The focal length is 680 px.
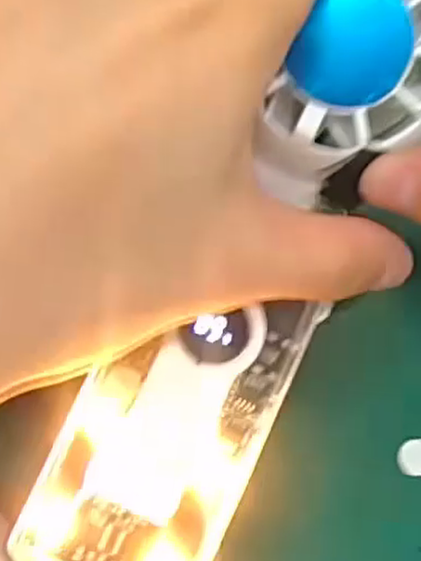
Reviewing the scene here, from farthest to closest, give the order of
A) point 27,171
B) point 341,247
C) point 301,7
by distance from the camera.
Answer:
1. point 341,247
2. point 301,7
3. point 27,171

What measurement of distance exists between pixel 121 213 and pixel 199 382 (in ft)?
0.21

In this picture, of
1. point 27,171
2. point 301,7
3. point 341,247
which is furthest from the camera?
point 341,247

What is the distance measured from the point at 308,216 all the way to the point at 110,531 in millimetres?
87

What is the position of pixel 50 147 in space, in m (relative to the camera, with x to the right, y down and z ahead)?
(-0.023, -0.019, 0.096)

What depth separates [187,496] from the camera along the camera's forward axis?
0.522 feet

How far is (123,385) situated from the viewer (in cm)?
16.1

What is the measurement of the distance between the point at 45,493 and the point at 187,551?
35 mm

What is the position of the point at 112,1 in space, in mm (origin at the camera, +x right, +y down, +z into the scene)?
(-14, -41, 98)

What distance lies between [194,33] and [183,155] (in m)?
0.02

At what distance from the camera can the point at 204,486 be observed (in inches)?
6.31

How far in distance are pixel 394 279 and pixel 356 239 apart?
0.02 meters

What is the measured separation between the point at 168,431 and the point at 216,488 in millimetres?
17

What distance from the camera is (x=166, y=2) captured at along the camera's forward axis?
9.9 centimetres

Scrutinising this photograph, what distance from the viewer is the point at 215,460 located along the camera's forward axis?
16.1 centimetres

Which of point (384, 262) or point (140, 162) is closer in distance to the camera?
point (140, 162)

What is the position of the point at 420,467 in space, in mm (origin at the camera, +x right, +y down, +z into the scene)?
(58, 52, 191)

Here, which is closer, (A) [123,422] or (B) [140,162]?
(B) [140,162]

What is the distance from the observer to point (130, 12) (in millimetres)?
98

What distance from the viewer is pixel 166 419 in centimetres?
16.0

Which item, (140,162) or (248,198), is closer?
(140,162)

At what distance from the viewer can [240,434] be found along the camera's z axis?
6.40 inches

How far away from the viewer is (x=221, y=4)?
10.3 cm
